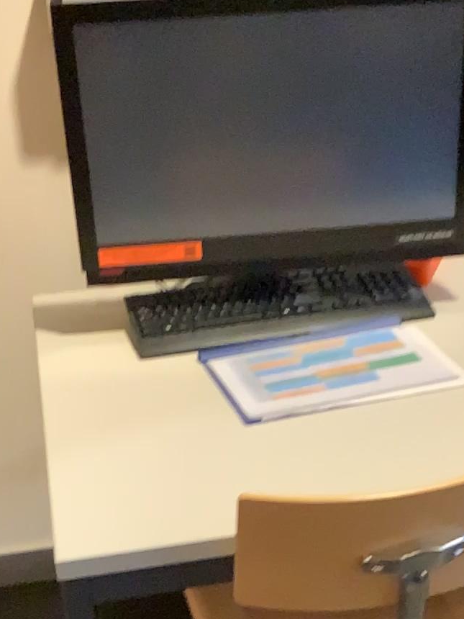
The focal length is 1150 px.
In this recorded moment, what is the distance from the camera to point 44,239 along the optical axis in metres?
2.16

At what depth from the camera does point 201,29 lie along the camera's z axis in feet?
5.23

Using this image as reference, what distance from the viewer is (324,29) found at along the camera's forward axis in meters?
1.62

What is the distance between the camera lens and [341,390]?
1502mm

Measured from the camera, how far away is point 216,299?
176 centimetres

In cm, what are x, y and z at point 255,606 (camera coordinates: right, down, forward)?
(2, 32, 122)

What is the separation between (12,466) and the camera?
2.33 m

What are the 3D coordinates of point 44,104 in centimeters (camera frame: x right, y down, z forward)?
(-33, -36, 208)

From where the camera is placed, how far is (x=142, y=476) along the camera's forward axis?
52.3 inches

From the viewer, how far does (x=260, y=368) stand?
1566 millimetres

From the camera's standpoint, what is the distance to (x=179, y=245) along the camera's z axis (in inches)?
67.4
